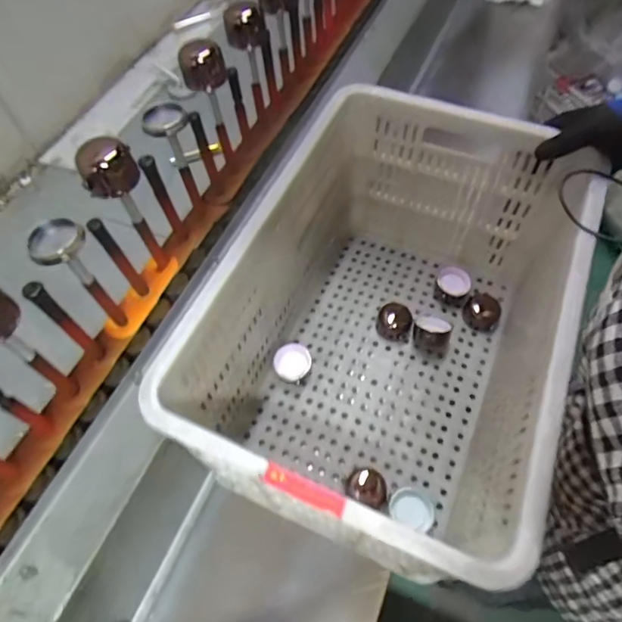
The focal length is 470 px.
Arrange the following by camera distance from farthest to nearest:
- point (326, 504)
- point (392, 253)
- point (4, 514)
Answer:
1. point (392, 253)
2. point (4, 514)
3. point (326, 504)

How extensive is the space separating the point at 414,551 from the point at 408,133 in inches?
21.85

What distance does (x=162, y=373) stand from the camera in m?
0.438

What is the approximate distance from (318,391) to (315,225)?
25.6 cm

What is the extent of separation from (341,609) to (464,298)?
1.633ft

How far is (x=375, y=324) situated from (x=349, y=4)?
2.458 feet

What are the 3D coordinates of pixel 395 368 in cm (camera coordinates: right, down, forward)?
(13.3, 9.0, 73.3)

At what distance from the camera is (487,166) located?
0.657m

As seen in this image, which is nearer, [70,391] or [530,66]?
[70,391]

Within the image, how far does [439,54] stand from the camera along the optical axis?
4.216 feet

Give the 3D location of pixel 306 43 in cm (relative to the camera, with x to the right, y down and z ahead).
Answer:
(-0.8, -53.5, 93.3)

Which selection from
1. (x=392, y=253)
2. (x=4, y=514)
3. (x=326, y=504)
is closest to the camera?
(x=326, y=504)

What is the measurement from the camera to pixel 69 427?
21.41 inches

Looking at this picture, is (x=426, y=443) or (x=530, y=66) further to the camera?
(x=530, y=66)

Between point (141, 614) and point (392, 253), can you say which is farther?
point (392, 253)

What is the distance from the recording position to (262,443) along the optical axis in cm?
69.4

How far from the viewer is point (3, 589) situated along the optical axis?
468 mm

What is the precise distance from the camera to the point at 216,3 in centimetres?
114.2

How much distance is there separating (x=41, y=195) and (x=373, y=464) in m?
0.697

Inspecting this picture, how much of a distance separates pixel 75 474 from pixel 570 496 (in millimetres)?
519

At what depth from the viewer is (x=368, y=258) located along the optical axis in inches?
33.97

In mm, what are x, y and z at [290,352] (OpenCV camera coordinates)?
(-32, 64, 727)

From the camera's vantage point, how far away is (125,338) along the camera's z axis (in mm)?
595
